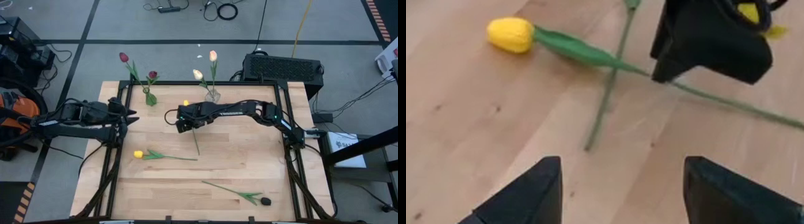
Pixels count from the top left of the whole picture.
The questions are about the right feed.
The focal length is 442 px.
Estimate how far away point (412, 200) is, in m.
0.334
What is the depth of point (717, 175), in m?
0.091
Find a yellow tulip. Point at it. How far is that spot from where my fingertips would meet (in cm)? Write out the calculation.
Where the fingertips would meet: pixel (623, 184), depth ≈ 11.0 cm
Yellow tulip: pixel (508, 34), depth ≈ 40.6 cm
Forward = object depth − fingertip depth = 40.6 − 11.0 = 29.6 cm
Right of the fingertips ≈ -7.9 cm
Down from the fingertips ≈ -8.6 cm
Total distance = √(forward² + right² + down²) = √(29.6² + (-7.9)² + (-8.6)²) = 31.8 cm
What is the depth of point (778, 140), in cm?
40.5
